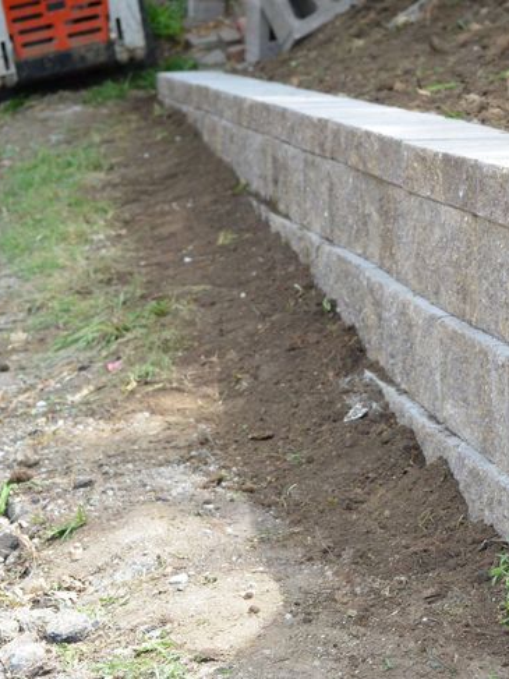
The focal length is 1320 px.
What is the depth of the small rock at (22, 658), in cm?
356.8
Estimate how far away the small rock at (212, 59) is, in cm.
1137.5
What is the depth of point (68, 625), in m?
3.709
